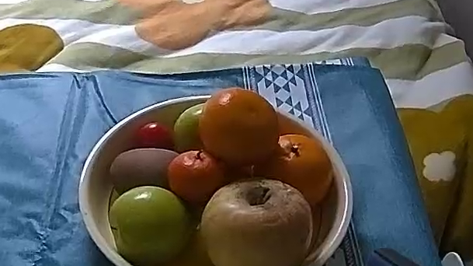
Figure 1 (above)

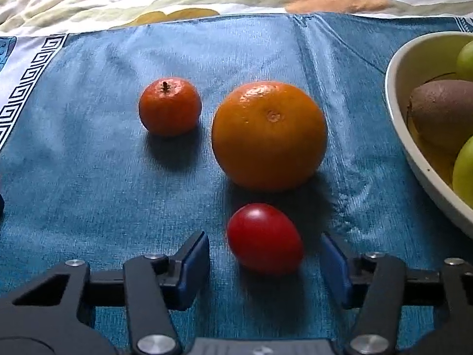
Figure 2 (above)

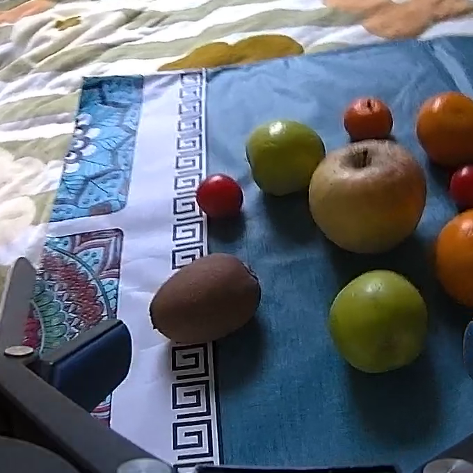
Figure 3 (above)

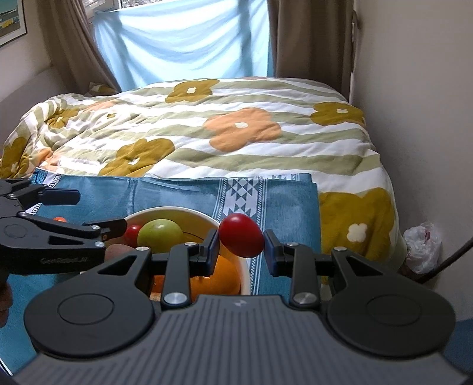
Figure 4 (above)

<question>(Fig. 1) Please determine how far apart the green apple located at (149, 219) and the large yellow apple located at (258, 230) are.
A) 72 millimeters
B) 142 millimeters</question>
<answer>A</answer>
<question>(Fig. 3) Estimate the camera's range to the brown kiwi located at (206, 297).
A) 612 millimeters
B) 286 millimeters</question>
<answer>B</answer>
